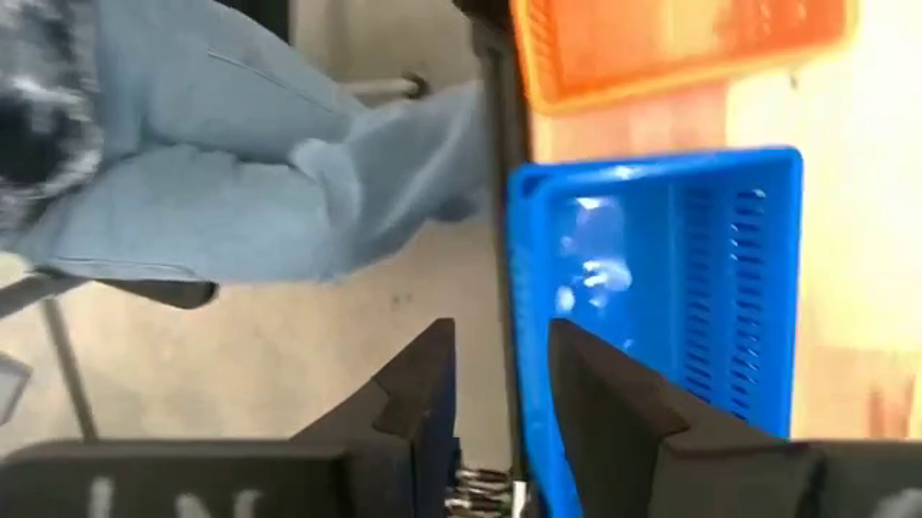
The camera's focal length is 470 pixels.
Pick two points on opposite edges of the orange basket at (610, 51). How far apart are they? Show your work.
Actual size ~ 10.6 cm
Opposite edges: (520, 56), (810, 56)
Size in the image = 810 - 520 = 290 px
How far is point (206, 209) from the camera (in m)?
0.414
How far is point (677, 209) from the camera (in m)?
0.239
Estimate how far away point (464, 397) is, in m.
1.123
